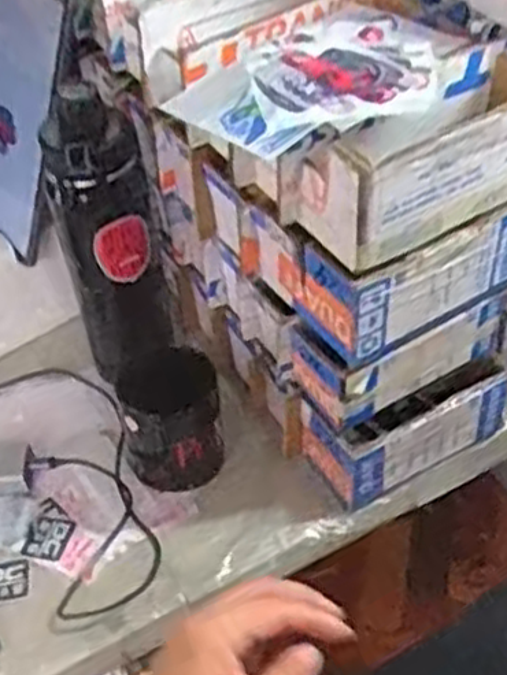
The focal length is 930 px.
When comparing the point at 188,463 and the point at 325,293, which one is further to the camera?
the point at 188,463

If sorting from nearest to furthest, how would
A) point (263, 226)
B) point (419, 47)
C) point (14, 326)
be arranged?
point (419, 47)
point (263, 226)
point (14, 326)

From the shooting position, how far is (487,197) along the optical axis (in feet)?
2.00

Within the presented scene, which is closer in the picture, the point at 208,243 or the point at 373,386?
the point at 373,386

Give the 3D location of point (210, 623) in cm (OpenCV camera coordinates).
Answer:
(-2.3, 14.9, 47.2)

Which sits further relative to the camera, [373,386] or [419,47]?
[373,386]

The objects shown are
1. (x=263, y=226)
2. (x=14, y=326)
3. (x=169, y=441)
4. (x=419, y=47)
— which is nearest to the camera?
(x=419, y=47)

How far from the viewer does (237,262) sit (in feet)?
2.40

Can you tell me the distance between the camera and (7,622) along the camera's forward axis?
0.72 metres

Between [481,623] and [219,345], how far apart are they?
428 millimetres

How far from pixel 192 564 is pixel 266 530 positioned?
6.7 cm

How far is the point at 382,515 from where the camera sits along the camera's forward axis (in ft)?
2.54

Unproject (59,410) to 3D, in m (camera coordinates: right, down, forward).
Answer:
(-0.180, 0.068, 0.868)

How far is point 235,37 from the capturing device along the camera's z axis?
0.66m

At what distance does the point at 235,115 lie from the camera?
1.903 ft

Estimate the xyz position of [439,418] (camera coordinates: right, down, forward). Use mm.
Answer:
(146, 64, 729)

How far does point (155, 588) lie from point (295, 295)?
254 millimetres

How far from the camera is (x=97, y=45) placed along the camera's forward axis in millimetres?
813

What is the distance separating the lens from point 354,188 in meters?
0.53

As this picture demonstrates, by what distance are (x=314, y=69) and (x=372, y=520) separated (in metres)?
0.37

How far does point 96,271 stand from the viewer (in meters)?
0.79

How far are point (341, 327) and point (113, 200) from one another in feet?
0.74

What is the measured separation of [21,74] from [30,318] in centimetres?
22.1
